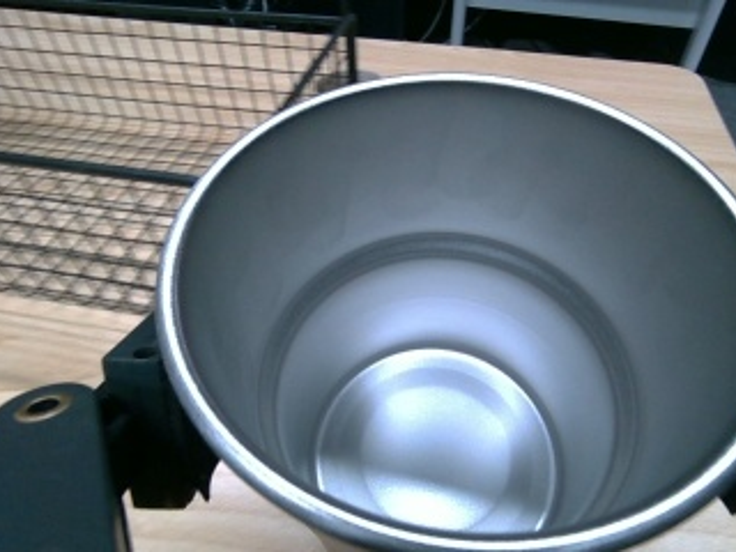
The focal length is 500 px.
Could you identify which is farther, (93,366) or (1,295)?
(1,295)

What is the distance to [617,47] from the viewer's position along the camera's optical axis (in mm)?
1777

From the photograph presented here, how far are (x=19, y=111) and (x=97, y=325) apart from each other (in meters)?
0.219

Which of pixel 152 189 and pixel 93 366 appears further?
pixel 152 189

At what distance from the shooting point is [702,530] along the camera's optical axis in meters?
0.145

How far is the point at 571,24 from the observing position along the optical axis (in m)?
1.809

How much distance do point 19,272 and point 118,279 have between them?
48mm

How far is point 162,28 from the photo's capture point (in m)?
0.447

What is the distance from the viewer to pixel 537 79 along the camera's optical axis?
355 millimetres

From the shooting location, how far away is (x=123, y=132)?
321 millimetres

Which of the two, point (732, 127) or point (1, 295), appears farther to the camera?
point (732, 127)

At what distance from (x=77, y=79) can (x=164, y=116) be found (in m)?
0.100

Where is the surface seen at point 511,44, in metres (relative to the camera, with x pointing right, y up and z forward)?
(0.554, 0.891, 1.887)

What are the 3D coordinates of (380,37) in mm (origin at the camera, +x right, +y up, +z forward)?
(42, 765, 1601)

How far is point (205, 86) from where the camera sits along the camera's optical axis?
0.334 meters

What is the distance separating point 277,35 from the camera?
16.84 inches

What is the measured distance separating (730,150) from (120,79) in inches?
16.17

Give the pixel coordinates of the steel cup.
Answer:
[465, 334]
